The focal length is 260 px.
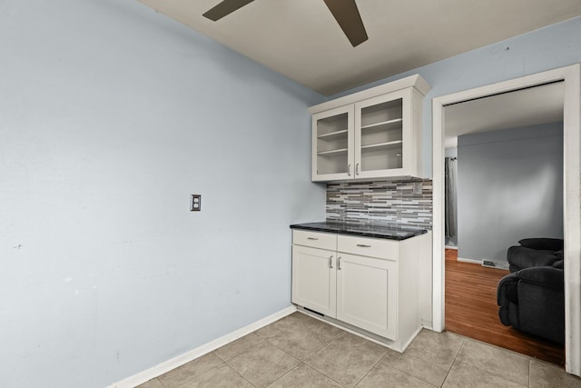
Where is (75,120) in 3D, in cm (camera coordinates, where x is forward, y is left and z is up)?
(145, 120, 41)

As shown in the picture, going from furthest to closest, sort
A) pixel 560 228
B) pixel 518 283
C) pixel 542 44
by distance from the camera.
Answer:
pixel 560 228 > pixel 518 283 > pixel 542 44

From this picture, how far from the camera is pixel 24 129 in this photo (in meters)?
1.31

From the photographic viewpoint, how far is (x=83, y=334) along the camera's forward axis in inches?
57.5

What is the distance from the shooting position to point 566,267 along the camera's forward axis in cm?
177

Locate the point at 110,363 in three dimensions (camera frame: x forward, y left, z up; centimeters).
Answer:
(154, 107, -101)

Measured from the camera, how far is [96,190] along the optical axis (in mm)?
1513

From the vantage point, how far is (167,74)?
1.82 meters

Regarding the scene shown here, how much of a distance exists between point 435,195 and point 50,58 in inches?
113

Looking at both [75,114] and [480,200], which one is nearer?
[75,114]

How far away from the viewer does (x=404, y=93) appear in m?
2.22

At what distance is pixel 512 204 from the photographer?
4.45 m

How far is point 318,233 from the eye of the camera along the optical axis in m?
2.48

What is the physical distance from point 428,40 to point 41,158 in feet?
8.79

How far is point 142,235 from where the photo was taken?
1688 mm

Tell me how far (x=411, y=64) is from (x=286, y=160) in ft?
4.81

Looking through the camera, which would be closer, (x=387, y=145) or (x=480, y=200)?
(x=387, y=145)

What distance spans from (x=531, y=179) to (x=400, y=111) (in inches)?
141

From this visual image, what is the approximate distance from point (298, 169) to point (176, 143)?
4.30 ft

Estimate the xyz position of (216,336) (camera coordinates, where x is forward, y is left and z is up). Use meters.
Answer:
(2.05, 0.58, -1.12)

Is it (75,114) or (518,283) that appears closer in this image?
(75,114)

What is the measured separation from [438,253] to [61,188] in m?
2.78

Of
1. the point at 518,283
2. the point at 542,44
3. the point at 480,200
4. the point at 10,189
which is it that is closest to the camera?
the point at 10,189
